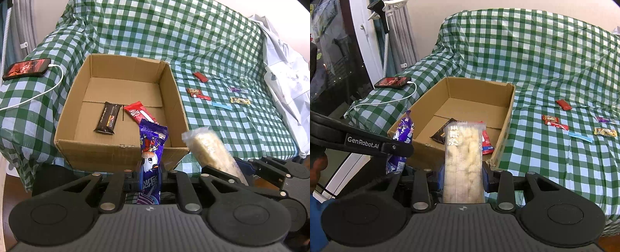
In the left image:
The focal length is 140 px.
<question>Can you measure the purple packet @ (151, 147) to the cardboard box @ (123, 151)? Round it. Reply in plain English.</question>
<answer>The purple packet @ (151, 147) and the cardboard box @ (123, 151) sit about 13 centimetres from each other.</answer>
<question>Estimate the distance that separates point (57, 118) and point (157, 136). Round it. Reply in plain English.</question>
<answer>The actual distance between point (57, 118) and point (157, 136) is close to 34 centimetres.</answer>
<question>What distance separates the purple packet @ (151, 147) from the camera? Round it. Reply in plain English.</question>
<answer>Seen from the camera, the purple packet @ (151, 147) lies at a depth of 14 centimetres.</answer>
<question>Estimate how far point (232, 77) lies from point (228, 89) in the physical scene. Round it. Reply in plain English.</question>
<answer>The distance from point (228, 89) to point (232, 77) is 17 centimetres.</answer>
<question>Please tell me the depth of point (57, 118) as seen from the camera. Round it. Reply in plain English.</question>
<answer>The distance between the lens and point (57, 118) is 35 centimetres.</answer>
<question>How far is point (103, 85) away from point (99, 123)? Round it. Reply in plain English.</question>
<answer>The direct distance between point (103, 85) and point (99, 123) works out to 17 centimetres.</answer>
